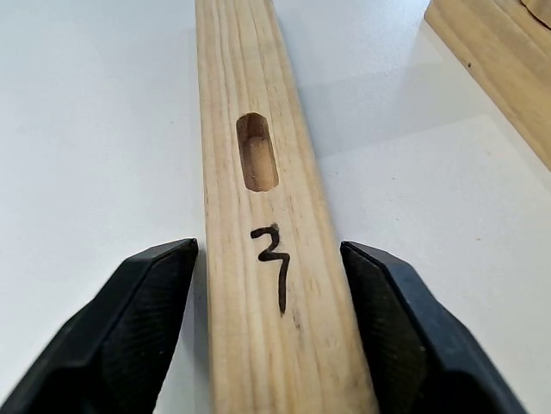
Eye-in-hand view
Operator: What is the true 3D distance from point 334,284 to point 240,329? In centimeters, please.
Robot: It comes to 2.9 cm.
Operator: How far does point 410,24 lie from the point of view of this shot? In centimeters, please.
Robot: Looks like 16.1 cm.
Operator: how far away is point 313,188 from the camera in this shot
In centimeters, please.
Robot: Around 8.8 cm.
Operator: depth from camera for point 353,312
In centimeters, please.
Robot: That's 7.3 cm.
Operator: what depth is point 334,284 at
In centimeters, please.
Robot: Around 7.4 cm.
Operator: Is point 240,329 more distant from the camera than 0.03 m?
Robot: Yes
